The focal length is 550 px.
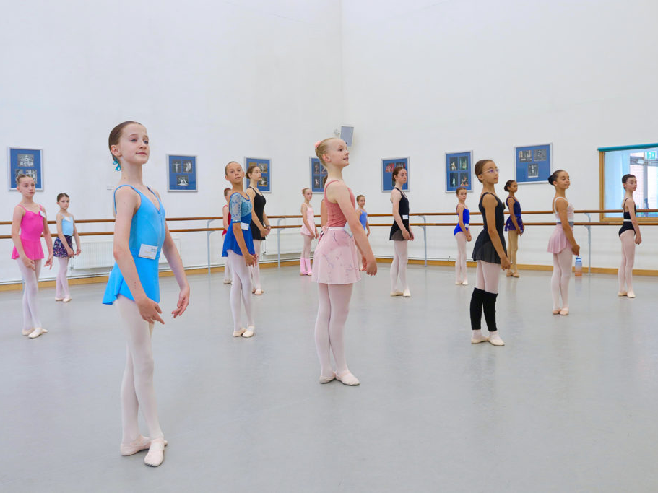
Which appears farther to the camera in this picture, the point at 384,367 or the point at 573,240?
the point at 573,240

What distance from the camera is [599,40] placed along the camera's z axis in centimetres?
847

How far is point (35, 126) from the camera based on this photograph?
8017 mm

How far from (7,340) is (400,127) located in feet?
27.4

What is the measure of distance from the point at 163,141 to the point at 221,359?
6.45m

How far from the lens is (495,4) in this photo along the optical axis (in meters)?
9.61

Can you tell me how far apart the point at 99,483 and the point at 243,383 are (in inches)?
49.3

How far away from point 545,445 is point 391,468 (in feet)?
2.18

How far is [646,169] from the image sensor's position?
8.14 m

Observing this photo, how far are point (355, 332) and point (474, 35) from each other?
7.32 m

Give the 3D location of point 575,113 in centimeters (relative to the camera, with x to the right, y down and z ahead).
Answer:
(385, -208, 875)

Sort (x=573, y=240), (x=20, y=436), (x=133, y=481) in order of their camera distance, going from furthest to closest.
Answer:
(x=573, y=240)
(x=20, y=436)
(x=133, y=481)

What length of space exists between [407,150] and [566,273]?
247 inches

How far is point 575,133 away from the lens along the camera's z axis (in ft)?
28.8

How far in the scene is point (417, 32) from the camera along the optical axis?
10657 millimetres

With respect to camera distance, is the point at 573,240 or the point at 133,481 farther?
the point at 573,240

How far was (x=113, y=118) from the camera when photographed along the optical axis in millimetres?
8758

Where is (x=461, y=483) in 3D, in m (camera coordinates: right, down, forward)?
(0.47, 0.83, 1.95)

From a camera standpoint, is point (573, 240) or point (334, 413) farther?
point (573, 240)

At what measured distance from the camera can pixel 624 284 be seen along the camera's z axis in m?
6.27

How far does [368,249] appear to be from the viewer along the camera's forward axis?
286 cm

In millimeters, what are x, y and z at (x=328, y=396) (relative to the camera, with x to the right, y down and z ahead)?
(-5, 802, 2954)

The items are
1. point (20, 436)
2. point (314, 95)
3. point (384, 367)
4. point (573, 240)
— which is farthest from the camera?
point (314, 95)
